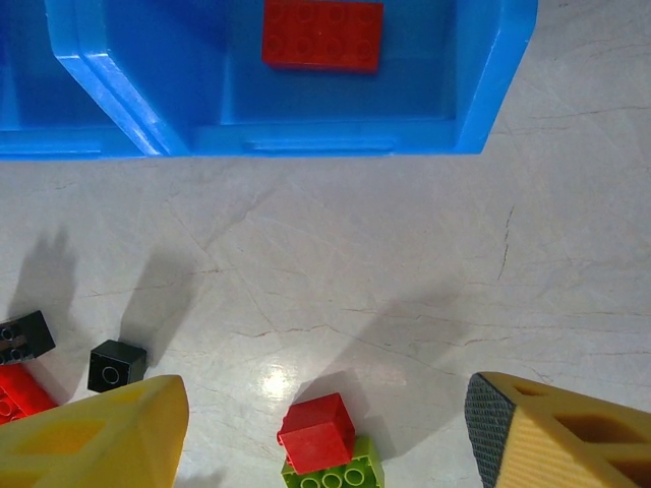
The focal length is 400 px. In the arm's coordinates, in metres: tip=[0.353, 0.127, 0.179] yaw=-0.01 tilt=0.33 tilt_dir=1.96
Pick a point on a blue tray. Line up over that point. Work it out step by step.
Blue tray: at (170, 80)
Spot straight below the gripper: (359, 259)
Gap right in the picture ≈ -0.083 m
Gap up in the picture ≈ 0.096 m
Picture right, in the arm's axes = (cos(yaw), sin(yaw)) = (cos(-0.01), sin(-0.01)) = (1.000, -0.010)
Picture up, in the arm's axes = (-sin(yaw), cos(yaw)) = (0.010, 1.000)
Move = gap right * picture right + gap up * picture up = -0.083 * (1.000, -0.010) + 0.096 * (0.010, 1.000) = (-0.082, 0.097) m
New position = tip + move = (0.353, 0.127) + (-0.082, 0.097) = (0.271, 0.224) m
Length of the move = sqrt((-0.082)^2 + 0.097^2) = 0.127 m
Lined up before moving (within 0.02 m)? 0.127 >= 0.02, so no
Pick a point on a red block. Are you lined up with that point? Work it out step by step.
Red block: at (308, 35)
Spot straight below the gripper: (359, 259)
Gap right in the picture ≈ -0.026 m
Gap up in the picture ≈ 0.129 m
Picture right, in the arm's axes = (cos(yaw), sin(yaw)) = (cos(-0.01), sin(-0.01)) = (1.000, -0.010)
Picture up, in the arm's axes = (-sin(yaw), cos(yaw)) = (0.010, 1.000)
Move = gap right * picture right + gap up * picture up = -0.026 * (1.000, -0.010) + 0.129 * (0.010, 1.000) = (-0.025, 0.129) m
New position = tip + move = (0.353, 0.127) + (-0.025, 0.129) = (0.328, 0.256) m
Length of the move = sqrt((-0.025)^2 + 0.129^2) = 0.131 m
Lined up (within 0.02 m)? 0.131 >= 0.02, so no
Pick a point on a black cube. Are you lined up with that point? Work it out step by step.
Black cube: at (118, 363)
Spot straight below the gripper: (359, 259)
Gap right in the picture ≈ -0.164 m
Gap up in the picture ≈ -0.072 m
Picture right, in the arm's axes = (cos(yaw), sin(yaw)) = (cos(-0.01), sin(-0.01)) = (1.000, -0.010)
Picture up, in the arm's axes = (-sin(yaw), cos(yaw)) = (0.010, 1.000)
Move = gap right * picture right + gap up * picture up = -0.164 * (1.000, -0.010) + (-0.072) * (0.010, 1.000) = (-0.165, -0.070) m
New position = tip + move = (0.353, 0.127) + (-0.165, -0.070) = (0.188, 0.057) m
Length of the move = sqrt((-0.165)^2 + (-0.070)^2) = 0.179 m
Lined up (within 0.02 m)? 0.179 >= 0.02, so no
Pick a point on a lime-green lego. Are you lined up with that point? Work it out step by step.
Lime-green lego: at (367, 468)
Spot straight below the gripper: (359, 259)
Gap right in the picture ≈ 0.006 m
Gap up in the picture ≈ -0.141 m
Picture right, in the arm's axes = (cos(yaw), sin(yaw)) = (cos(-0.01), sin(-0.01)) = (1.000, -0.010)
Picture up, in the arm's axes = (-sin(yaw), cos(yaw)) = (0.010, 1.000)
Move = gap right * picture right + gap up * picture up = 0.006 * (1.000, -0.010) + (-0.141) * (0.010, 1.000) = (0.005, -0.141) m
New position = tip + move = (0.353, 0.127) + (0.005, -0.141) = (0.358, -0.014) m
Length of the move = sqrt(0.005^2 + (-0.141)^2) = 0.141 m
Lined up (within 0.02 m)? 0.141 >= 0.02, so no
